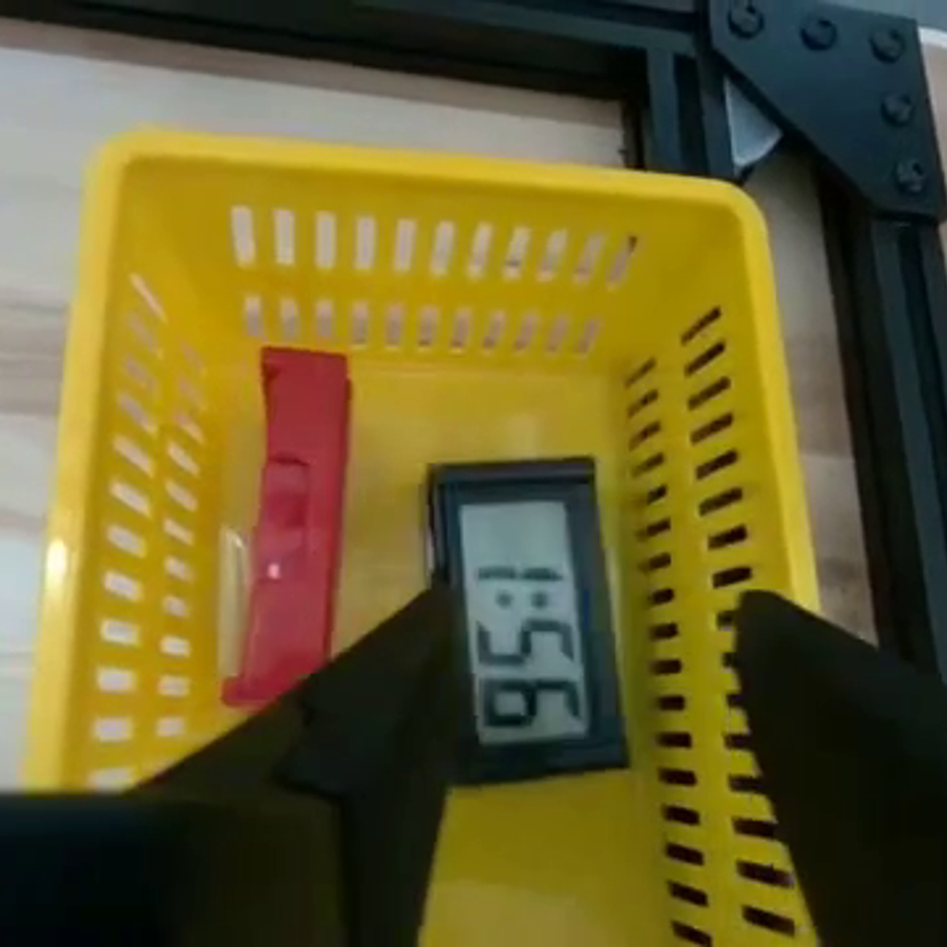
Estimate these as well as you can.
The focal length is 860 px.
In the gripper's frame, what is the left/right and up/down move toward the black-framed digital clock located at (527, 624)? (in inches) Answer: left 0.4 in, then down 1.0 in
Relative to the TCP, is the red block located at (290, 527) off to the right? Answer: nope
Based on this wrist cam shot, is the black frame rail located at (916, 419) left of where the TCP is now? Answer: nope
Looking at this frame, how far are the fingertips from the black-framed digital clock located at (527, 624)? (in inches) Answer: about 1.9 in
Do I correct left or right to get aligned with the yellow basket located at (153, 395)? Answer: left
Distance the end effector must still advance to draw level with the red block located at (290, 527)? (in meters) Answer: about 0.032 m
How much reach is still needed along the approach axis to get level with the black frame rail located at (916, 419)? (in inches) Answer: about 3.7 in
